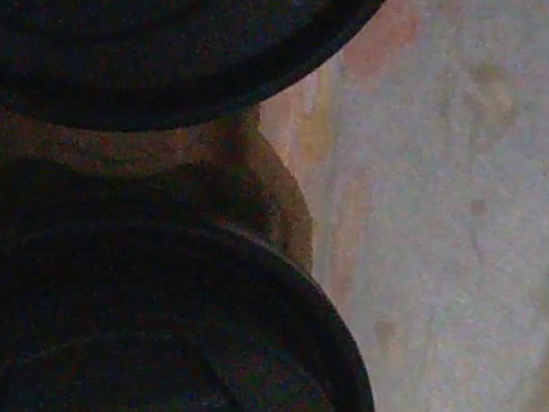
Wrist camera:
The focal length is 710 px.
**Question:** The point at (482,227) and the point at (398,121): distance in mm? A rough figure will do. Leave out the unit.
**Answer:** 32

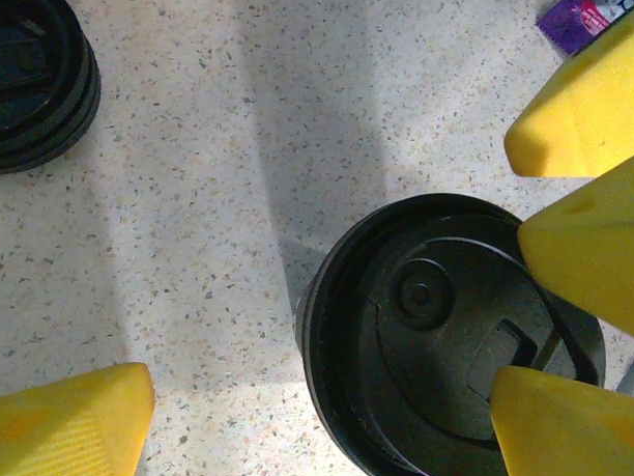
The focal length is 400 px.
**Question:** The point at (613,220) and the point at (155,95): distance in mm? A rough figure will do. Leave out the unit.
**Answer:** 217

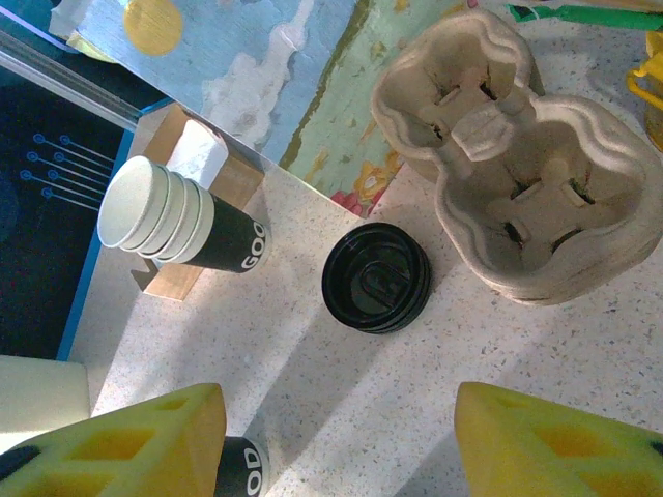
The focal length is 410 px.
**Question:** The point at (381,256) and the point at (173,431): distance in mm? A rough figure will do. Leave out the unit.
**Answer:** 288

